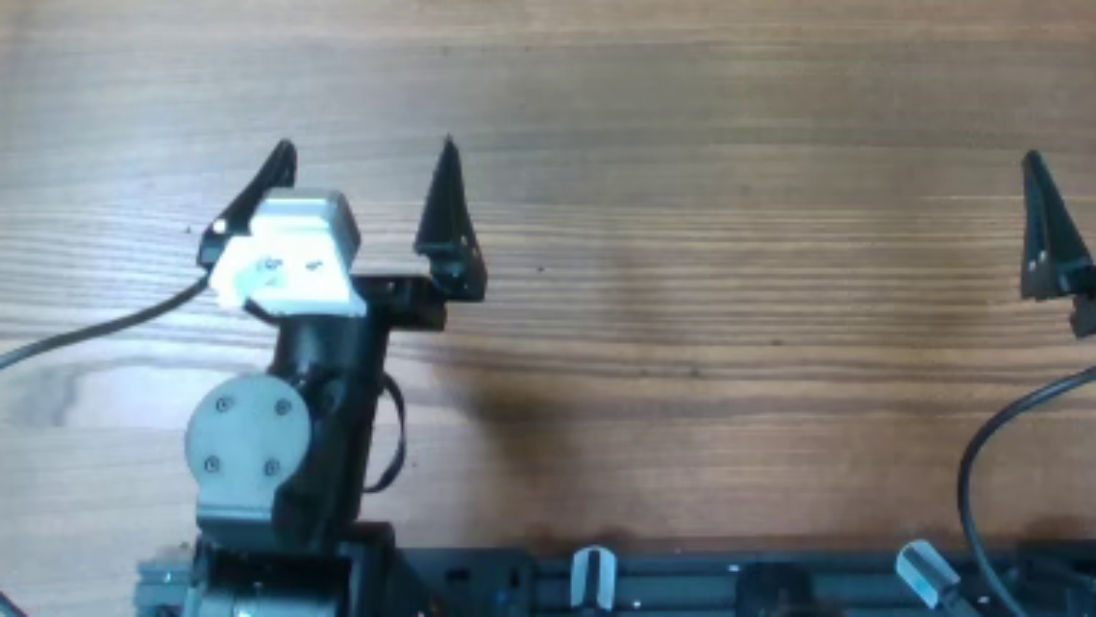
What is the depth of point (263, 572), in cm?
64.2
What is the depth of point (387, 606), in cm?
69.8
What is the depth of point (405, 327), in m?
0.735
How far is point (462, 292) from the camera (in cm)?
73.7
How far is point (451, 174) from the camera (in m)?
0.733
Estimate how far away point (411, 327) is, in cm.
73.4
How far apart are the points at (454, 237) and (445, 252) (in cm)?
0.9
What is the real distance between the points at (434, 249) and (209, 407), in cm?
13.9
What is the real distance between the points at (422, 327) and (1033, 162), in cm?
34.9
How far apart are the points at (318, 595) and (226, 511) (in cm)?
7.9
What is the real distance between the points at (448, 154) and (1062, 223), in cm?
33.7
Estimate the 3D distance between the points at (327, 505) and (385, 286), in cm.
11.3
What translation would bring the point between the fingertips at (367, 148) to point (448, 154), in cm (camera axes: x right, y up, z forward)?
5.0, -0.3, -1.7
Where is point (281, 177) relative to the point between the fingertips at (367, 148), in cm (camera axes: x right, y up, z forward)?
-5.0, -1.7, 0.1
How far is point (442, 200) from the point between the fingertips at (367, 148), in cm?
7.1
